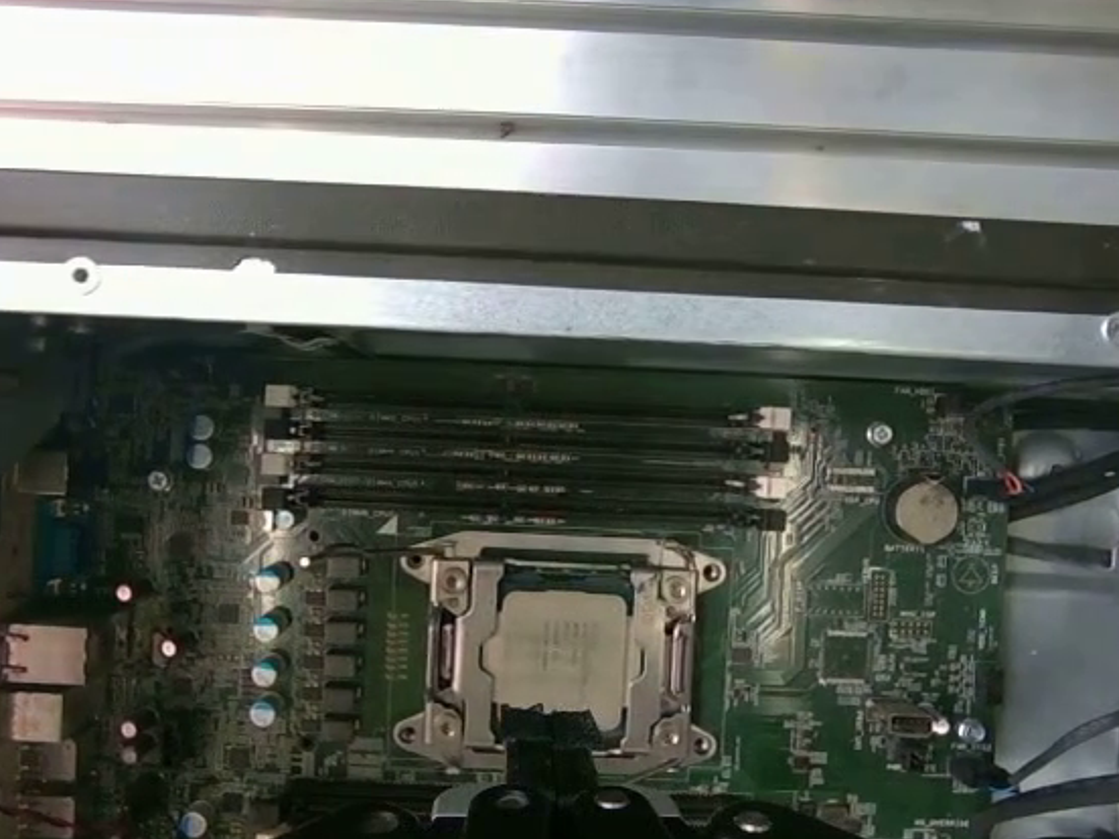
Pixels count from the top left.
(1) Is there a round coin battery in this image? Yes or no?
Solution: yes
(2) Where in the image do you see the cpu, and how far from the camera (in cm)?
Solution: (560, 649), 25.1cm
